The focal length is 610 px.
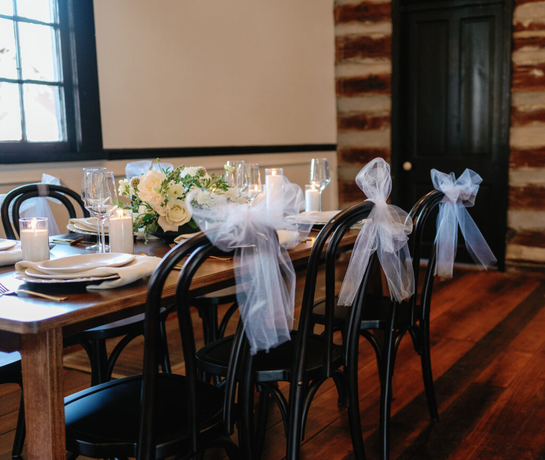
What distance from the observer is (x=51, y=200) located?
2.74m

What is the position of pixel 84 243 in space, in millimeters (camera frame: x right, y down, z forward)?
(-636, 47, 2047)

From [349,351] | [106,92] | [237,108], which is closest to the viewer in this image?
[349,351]

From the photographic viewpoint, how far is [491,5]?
4707 mm

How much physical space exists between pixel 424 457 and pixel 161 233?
1159mm

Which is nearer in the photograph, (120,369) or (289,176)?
(120,369)

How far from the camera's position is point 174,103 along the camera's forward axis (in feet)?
13.1

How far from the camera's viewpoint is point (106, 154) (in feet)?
11.6

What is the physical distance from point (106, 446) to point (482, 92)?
443 cm

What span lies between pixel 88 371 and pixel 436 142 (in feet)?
11.4

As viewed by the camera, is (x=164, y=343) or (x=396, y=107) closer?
(x=164, y=343)

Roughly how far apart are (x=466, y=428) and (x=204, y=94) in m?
2.85

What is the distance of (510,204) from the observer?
4.80 metres

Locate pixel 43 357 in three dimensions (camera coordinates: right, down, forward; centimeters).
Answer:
(-44, 25, 117)

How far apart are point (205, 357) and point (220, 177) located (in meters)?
0.69

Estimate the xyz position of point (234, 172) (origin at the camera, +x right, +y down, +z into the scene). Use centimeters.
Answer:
(-13, -20, 204)

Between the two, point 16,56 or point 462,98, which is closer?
point 16,56

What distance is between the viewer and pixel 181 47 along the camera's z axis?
4.01 meters

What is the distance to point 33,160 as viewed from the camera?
3.11 meters

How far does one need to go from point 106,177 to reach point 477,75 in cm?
392

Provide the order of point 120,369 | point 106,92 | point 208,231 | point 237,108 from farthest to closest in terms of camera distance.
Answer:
point 237,108
point 106,92
point 120,369
point 208,231

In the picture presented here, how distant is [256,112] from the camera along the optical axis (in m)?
4.68

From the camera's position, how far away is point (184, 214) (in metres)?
1.89
